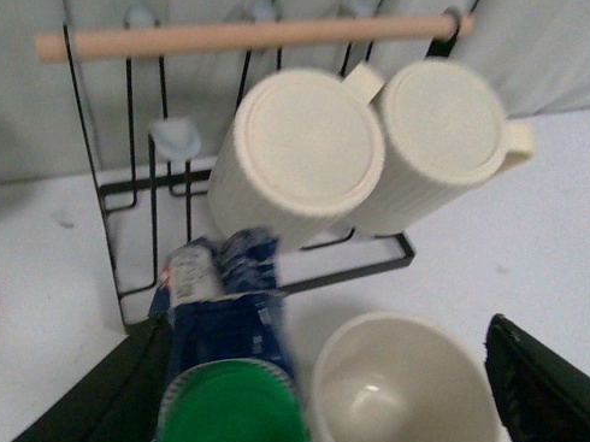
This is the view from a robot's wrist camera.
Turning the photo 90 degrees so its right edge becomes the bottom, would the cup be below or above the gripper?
below
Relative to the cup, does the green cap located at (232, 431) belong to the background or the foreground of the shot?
the foreground
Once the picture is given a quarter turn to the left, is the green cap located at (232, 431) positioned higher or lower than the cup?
lower
